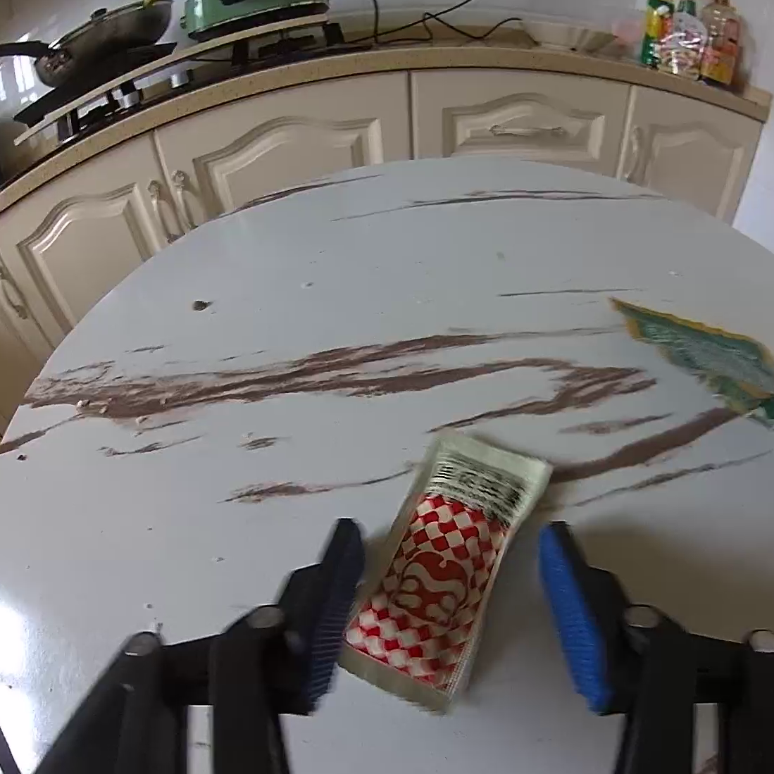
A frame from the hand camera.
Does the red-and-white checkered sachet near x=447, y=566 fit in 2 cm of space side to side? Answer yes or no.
no
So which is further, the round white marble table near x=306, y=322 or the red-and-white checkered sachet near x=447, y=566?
round white marble table
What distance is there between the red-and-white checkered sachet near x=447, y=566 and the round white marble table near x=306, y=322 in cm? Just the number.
13.8
